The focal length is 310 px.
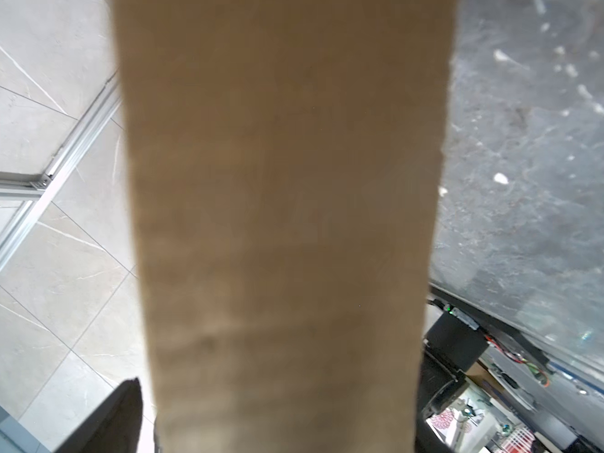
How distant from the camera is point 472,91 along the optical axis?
0.374 feet

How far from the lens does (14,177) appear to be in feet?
1.95

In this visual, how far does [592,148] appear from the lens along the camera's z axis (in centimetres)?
10.4

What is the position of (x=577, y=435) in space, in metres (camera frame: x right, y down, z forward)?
(0.587, 0.424, 0.785)

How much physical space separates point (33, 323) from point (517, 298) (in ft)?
3.18

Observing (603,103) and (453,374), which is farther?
(453,374)

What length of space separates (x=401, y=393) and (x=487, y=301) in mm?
333

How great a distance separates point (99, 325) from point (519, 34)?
2.937 feet

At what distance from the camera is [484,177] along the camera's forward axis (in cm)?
15.6

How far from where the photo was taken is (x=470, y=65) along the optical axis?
105 millimetres

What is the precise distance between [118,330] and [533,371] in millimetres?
803

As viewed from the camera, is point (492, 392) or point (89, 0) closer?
point (89, 0)

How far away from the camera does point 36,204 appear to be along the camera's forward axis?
0.67 meters

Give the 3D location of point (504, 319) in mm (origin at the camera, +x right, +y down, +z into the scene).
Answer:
(210, 92, 367)

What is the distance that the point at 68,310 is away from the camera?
704mm

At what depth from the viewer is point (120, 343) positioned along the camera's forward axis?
726 millimetres

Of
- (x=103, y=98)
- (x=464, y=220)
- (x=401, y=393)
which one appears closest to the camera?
(x=401, y=393)

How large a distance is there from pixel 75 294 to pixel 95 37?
563 millimetres

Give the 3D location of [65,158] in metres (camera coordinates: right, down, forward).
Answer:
(-0.579, -0.156, 0.671)

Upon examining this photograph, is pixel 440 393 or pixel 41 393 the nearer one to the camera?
pixel 440 393

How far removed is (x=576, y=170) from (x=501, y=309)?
26.7 cm

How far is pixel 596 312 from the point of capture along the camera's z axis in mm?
198

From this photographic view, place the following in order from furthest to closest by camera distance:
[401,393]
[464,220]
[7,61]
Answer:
[7,61], [464,220], [401,393]
